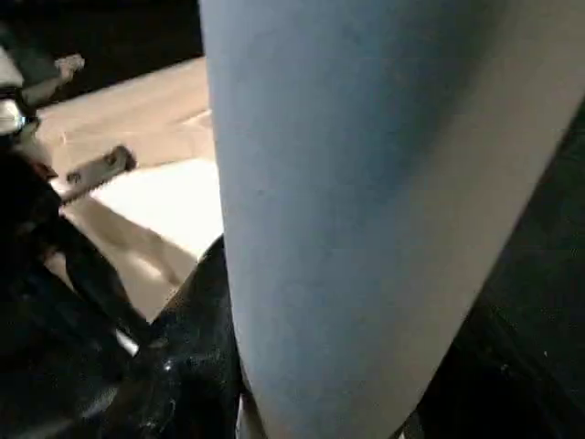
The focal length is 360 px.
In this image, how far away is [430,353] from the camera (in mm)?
65

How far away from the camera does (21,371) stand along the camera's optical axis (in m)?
0.166

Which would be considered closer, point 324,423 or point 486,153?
point 486,153

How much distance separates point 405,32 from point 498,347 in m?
0.056

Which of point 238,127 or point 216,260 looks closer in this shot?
point 238,127

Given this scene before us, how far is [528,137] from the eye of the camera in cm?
4.4

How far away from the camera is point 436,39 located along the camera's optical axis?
0.118ft

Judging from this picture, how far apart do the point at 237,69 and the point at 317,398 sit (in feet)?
0.190

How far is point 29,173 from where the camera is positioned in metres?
0.166

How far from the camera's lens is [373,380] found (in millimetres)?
64

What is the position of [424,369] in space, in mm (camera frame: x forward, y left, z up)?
(68, -25, -28)

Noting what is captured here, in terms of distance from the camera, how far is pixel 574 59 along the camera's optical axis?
3.9cm

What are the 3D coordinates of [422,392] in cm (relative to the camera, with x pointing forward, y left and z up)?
(7.5, -2.7, -3.6)

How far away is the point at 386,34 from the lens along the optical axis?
3.6 cm

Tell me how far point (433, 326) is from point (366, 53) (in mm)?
45
